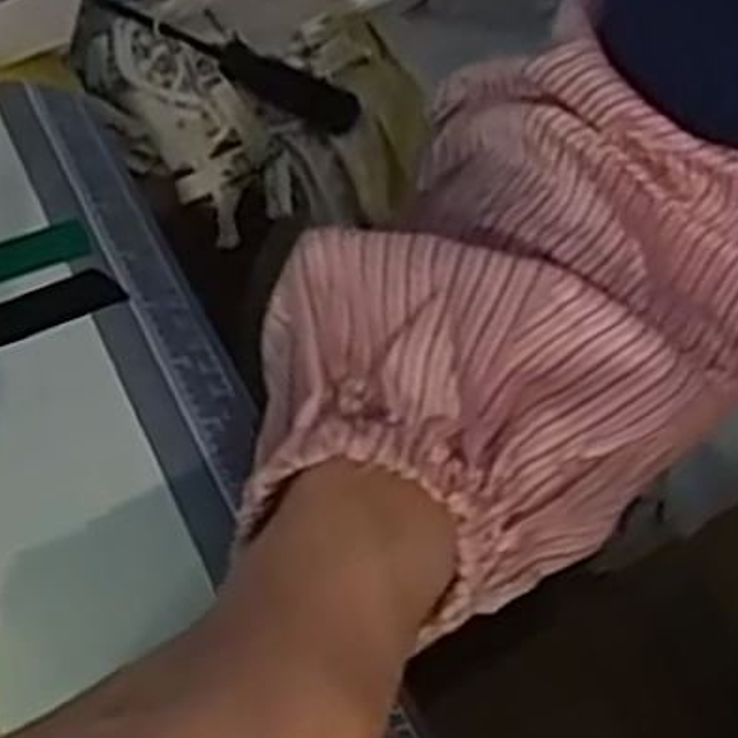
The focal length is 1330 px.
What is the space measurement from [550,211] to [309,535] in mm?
121

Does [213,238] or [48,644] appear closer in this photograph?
[48,644]

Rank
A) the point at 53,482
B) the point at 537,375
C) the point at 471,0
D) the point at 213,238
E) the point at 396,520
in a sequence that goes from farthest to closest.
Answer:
the point at 471,0 > the point at 213,238 > the point at 53,482 > the point at 537,375 > the point at 396,520

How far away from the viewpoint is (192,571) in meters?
0.357

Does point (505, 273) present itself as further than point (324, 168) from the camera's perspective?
No

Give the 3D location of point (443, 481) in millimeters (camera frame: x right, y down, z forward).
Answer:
(17, 25, 305)

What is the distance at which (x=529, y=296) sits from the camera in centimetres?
33.0

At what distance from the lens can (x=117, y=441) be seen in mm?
381

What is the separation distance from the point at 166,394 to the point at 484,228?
0.107 meters

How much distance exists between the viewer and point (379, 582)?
0.290m

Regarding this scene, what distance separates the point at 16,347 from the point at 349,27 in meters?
0.450

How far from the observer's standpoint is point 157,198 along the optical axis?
2.359ft

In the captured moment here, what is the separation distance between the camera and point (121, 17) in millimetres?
782

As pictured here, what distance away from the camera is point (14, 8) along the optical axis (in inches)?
18.36

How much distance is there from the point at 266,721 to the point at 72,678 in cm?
9.7

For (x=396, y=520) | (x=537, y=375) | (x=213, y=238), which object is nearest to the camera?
(x=396, y=520)

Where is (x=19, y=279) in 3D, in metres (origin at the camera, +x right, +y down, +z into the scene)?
(-0.112, -0.029, 0.418)

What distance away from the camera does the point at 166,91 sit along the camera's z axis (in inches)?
29.64

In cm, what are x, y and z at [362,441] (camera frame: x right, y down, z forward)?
(-0.2, 1.7, 30.5)

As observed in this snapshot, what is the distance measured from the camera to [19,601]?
1.138ft

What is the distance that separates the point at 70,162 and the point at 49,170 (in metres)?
0.011

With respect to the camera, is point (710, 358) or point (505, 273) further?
point (710, 358)

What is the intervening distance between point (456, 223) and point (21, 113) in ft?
0.628
